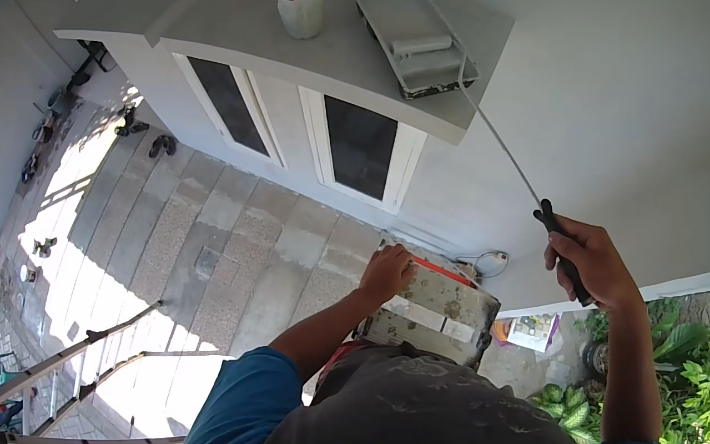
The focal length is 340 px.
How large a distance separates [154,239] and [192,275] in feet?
1.62

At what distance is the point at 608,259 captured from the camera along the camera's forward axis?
30.4cm

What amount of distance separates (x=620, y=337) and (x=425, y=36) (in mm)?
592

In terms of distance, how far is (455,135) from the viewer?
60.8 centimetres

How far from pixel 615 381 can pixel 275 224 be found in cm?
265.5

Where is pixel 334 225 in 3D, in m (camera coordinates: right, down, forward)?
(-0.162, 0.027, 2.696)

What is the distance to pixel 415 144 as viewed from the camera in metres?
1.49

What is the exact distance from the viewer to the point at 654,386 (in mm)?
263

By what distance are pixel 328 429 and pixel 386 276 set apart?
456mm

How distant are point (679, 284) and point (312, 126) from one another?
1.73m

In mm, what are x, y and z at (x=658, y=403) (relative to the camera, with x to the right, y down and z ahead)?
(379, 228, 257)

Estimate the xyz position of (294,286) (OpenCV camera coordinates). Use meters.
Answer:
(-0.481, 0.495, 2.640)

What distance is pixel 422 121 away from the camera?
2.020 feet

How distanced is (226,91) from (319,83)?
131.5 cm

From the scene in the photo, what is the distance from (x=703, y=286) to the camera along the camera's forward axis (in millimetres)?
661

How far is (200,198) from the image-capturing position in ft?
9.39

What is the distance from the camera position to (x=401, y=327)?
2.328 feet

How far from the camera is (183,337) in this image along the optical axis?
2479 millimetres
